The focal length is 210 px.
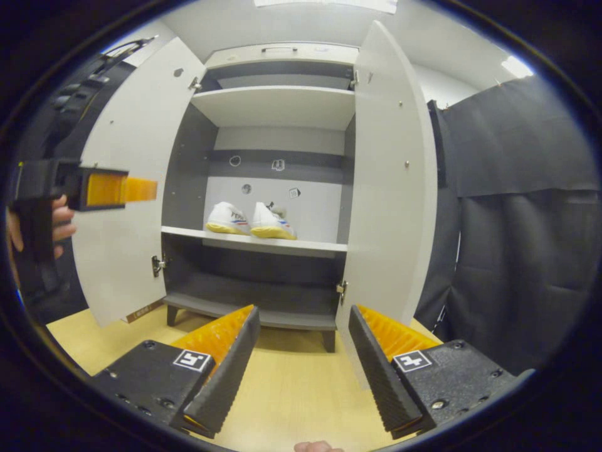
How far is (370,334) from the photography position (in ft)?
0.318

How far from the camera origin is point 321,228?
2.229 feet

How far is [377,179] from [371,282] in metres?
0.165

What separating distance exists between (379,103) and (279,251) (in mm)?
548

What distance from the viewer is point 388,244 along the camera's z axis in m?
0.215

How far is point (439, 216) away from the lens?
2.854 feet

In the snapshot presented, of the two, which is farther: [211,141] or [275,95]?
[211,141]

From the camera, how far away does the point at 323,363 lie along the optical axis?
368mm

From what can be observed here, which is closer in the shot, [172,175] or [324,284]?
[172,175]

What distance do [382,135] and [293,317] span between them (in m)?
0.435

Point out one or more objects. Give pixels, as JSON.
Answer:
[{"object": "wooden floor", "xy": [288, 401]}]

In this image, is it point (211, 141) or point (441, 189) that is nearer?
point (211, 141)

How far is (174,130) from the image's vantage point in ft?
1.290

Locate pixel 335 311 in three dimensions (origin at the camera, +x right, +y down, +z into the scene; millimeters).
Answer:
(85, 235, 441)

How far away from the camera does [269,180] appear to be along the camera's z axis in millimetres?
677

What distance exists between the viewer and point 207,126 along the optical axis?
576 millimetres

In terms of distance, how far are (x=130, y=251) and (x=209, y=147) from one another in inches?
20.20

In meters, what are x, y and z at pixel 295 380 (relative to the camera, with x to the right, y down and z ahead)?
(-0.013, 0.367, 0.300)
